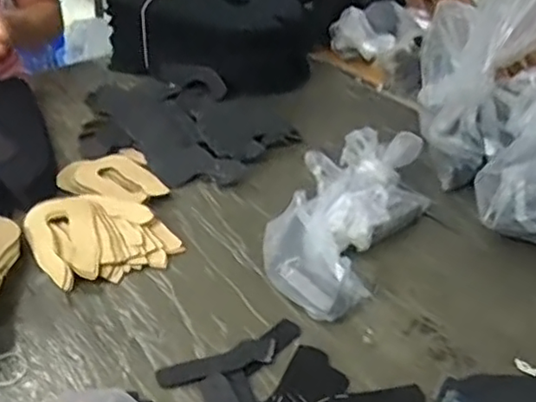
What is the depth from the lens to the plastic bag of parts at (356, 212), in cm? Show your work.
Opposite edges: (406, 130), (292, 302)
True size across the view ≈ 24.5 cm
Size in pixels = √((406 - 292)² + (302 - 130)²) = 206 px
Focal length ≈ 630 px
Distance from the camera = focal length · true size / size in pixels = 630 · 24.5 / 206 = 74.9 cm
